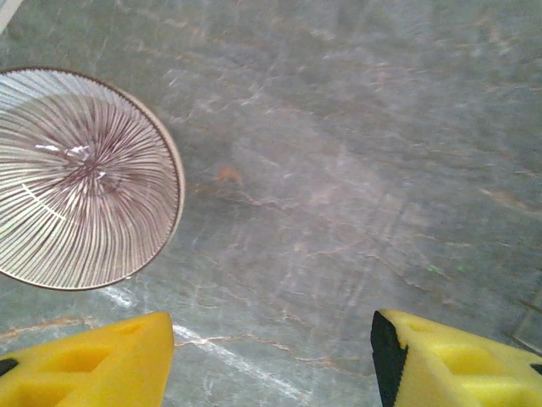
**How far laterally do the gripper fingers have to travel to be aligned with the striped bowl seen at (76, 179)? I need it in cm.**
12.2 cm to the left

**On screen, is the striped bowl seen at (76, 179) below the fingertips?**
no

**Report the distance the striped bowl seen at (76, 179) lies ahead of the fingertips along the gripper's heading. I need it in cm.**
12.2 cm

